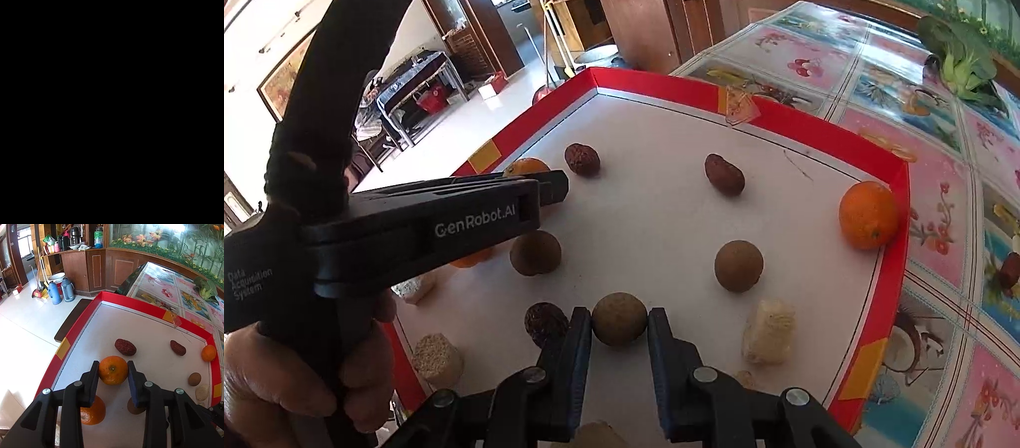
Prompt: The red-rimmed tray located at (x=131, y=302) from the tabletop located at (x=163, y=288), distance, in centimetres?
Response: approximately 20.9 centimetres

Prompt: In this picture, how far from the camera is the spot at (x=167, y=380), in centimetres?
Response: approximately 12.7 centimetres

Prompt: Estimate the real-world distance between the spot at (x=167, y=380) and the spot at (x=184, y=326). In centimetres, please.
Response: approximately 11.9 centimetres

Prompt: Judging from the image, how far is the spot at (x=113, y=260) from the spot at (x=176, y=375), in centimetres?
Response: approximately 139.2 centimetres

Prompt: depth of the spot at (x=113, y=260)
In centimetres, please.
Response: approximately 108.7 centimetres

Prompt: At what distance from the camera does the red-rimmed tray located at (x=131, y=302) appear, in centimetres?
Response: approximately 18.7 centimetres

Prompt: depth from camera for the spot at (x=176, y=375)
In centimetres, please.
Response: approximately 13.1 centimetres

